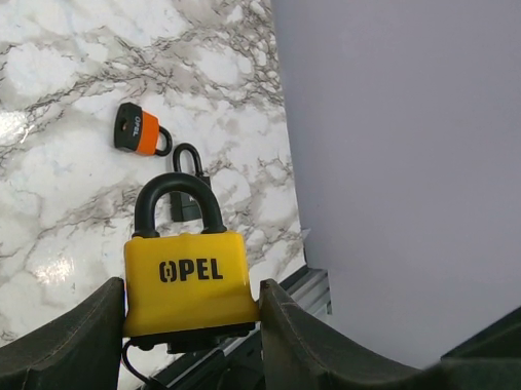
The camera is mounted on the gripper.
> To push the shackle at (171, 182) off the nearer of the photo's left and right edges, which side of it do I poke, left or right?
right
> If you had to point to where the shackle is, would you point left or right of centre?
left
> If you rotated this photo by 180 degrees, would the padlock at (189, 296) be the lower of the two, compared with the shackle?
no
